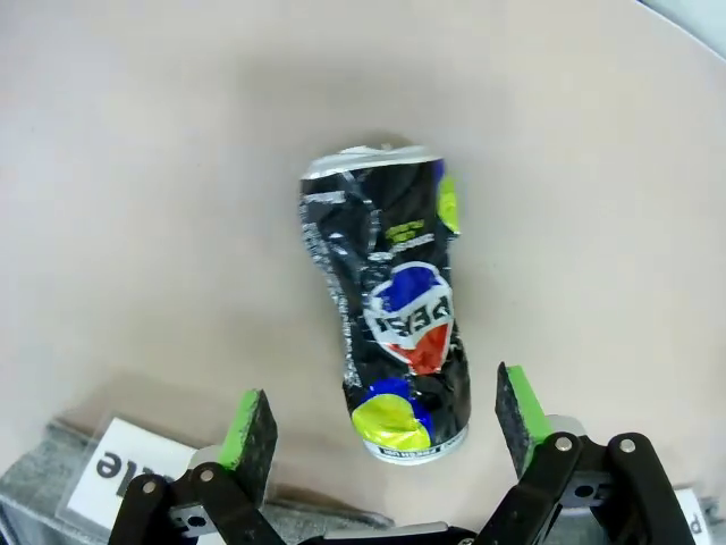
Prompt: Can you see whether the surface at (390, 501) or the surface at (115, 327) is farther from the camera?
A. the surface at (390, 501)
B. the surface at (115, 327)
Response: A. the surface at (390, 501)

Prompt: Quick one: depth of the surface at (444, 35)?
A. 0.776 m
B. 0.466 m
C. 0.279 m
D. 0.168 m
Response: D. 0.168 m

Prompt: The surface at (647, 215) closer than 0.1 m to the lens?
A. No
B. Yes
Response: A. No

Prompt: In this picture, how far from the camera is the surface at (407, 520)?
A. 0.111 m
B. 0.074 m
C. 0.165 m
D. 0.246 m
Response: D. 0.246 m

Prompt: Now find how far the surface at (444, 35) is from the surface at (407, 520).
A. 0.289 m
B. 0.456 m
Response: A. 0.289 m

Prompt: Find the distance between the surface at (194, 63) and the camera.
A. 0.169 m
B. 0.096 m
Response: A. 0.169 m

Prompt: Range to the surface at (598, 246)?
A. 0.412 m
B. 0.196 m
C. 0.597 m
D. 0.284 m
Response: B. 0.196 m

